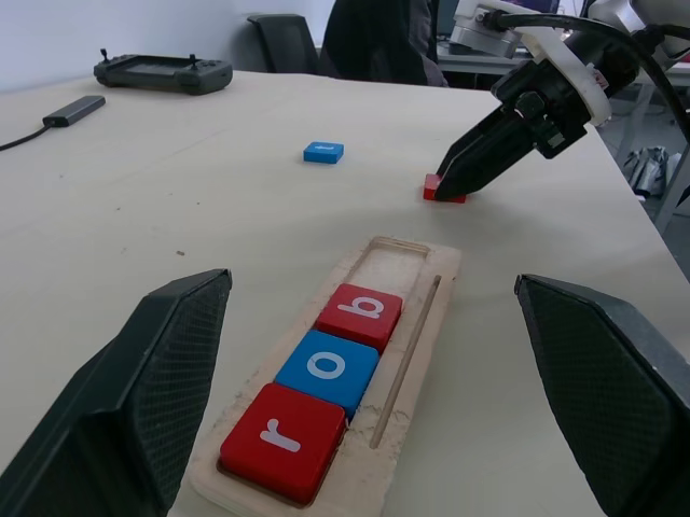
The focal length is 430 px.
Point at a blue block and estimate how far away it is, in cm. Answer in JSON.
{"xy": [331, 368], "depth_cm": 14.8}
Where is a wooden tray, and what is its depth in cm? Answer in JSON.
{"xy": [362, 467], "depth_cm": 12.1}
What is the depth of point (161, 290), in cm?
8.0
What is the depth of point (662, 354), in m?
0.06
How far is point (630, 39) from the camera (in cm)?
21.7
